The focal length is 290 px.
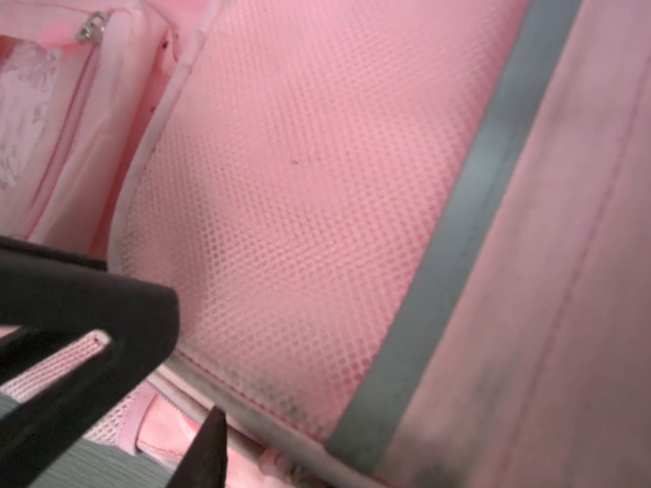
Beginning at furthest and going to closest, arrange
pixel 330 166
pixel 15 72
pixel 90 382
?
pixel 15 72 > pixel 330 166 > pixel 90 382

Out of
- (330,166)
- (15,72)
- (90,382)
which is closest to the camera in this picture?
(90,382)

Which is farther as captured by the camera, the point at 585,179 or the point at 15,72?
the point at 15,72

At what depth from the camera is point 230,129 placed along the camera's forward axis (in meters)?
0.094

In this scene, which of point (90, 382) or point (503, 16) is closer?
point (90, 382)

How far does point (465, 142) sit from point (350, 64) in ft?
0.131

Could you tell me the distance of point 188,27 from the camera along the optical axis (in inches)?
5.10

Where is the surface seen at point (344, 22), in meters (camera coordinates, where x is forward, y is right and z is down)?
(0.097, 0.005, -0.066)

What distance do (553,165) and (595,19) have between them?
0.038m

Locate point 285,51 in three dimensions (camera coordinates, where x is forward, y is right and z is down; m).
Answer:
(0.099, -0.014, -0.060)

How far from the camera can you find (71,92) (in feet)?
0.401

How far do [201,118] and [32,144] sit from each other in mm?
104

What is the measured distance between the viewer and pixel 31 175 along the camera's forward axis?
0.393 ft

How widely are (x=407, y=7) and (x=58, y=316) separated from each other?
11.9cm

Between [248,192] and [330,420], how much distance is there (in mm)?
69

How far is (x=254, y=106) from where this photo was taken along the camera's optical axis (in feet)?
0.314

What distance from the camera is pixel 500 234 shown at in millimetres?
74

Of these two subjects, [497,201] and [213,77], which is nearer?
[497,201]

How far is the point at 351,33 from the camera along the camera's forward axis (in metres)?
0.095

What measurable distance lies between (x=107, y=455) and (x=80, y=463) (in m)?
0.023

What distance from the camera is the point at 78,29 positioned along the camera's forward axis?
0.126 metres

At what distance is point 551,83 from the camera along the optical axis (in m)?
0.082

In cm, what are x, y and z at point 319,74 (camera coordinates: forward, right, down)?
(9.4, -0.3, -4.9)
